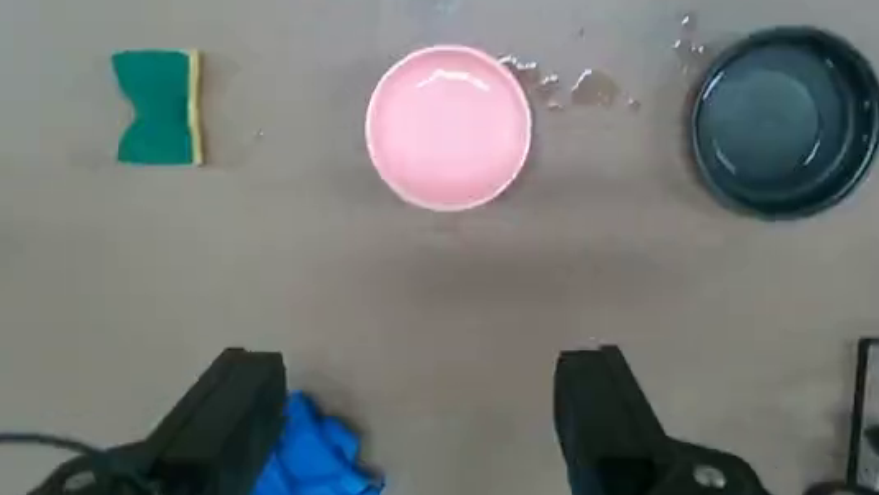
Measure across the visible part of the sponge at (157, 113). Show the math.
Actual span ≈ 10.1 cm
Edge pixels: (155, 49), (159, 163)
Span in the image = √((159 - 155)² + (163 - 49)²) = 114 px
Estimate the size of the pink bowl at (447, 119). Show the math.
Actual span ≈ 13.8 cm
Edge pixels: (365, 129), (531, 129)
Span in the image = 531 - 365 = 166 px
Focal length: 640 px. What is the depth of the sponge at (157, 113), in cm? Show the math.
Distance = focal length × actual span / span in the image = 640 × 10.1 / 114 = 56.7 cm
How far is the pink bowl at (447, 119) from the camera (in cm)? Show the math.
Distance = focal length × actual span / span in the image = 640 × 13.8 / 166 = 53.2 cm
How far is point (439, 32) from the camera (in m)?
0.557
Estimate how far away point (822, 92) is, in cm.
54.9
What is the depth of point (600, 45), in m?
0.553
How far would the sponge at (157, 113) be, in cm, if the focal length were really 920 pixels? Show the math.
Distance = focal length × actual span / span in the image = 920 × 10.1 / 114 = 81.5 cm
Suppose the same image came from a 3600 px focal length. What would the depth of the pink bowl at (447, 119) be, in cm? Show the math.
Distance = focal length × actual span / span in the image = 3600 × 13.8 / 166 = 299.3 cm
